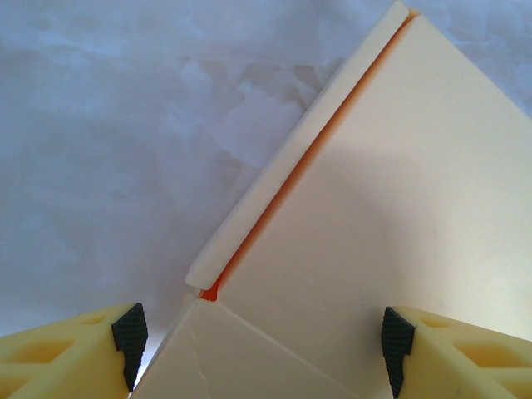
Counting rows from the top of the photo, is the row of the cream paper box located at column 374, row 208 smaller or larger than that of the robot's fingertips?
Smaller
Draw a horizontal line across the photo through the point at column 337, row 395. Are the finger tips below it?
No
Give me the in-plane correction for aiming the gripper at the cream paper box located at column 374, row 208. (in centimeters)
Right by 3.2 centimeters and up by 2.9 centimeters
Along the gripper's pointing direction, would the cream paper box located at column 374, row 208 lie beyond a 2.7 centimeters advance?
No
